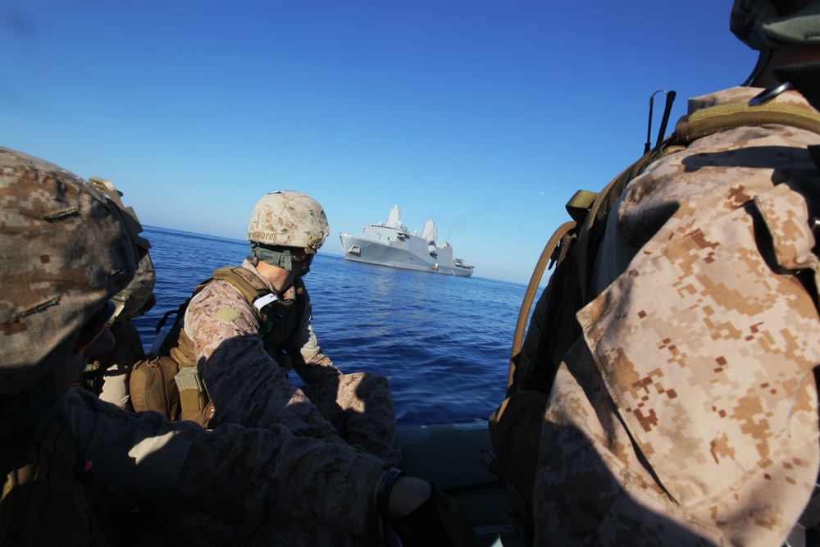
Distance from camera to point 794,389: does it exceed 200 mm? yep
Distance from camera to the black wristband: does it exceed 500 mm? yep
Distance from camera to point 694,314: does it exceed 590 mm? nope
